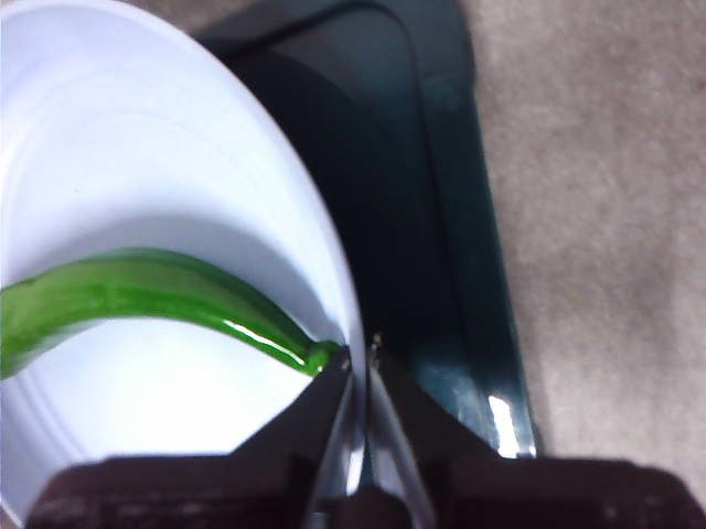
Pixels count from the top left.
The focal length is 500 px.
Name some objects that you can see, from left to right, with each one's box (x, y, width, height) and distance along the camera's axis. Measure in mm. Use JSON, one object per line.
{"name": "green chili pepper", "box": [0, 248, 339, 130], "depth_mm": 156}
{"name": "dark green tray", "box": [199, 0, 336, 455], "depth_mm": 128}

